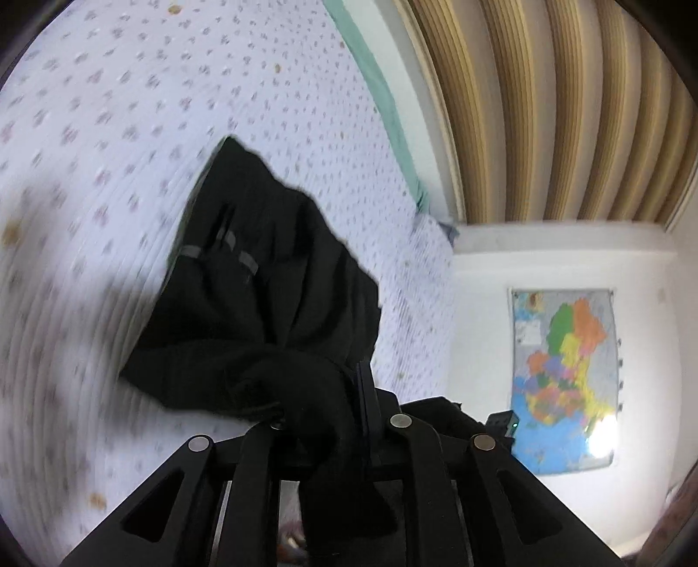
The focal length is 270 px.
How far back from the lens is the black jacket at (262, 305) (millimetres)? 292 millimetres
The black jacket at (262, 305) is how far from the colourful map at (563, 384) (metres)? 1.363 metres
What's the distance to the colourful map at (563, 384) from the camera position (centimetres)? 90.8 centimetres
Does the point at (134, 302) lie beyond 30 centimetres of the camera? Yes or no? No
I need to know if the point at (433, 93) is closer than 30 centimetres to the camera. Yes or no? No
